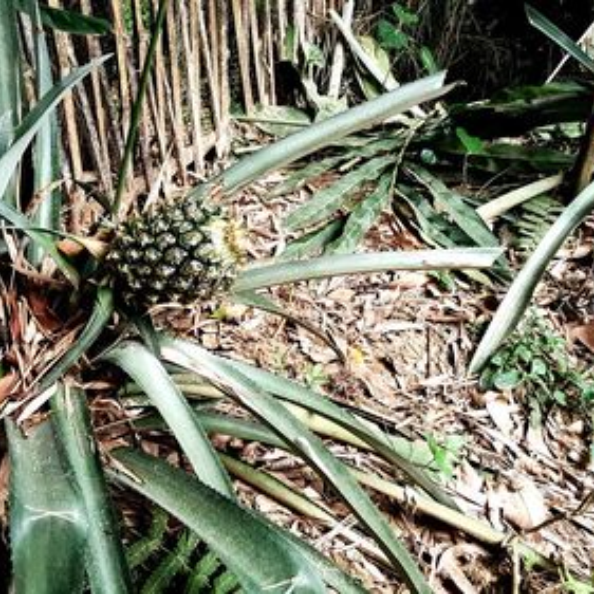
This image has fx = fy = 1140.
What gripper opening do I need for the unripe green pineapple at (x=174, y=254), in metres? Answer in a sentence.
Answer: A gripper closing on the unripe green pineapple at (x=174, y=254) needs an opening of about 0.11 metres.
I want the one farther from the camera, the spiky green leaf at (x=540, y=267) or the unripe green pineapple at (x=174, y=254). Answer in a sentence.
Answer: When the spiky green leaf at (x=540, y=267) and the unripe green pineapple at (x=174, y=254) are compared by camera distance, the farther is the spiky green leaf.
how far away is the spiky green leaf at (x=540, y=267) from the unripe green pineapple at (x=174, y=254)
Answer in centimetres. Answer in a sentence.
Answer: The distance separating the unripe green pineapple at (x=174, y=254) and the spiky green leaf at (x=540, y=267) is roughly 75 centimetres.
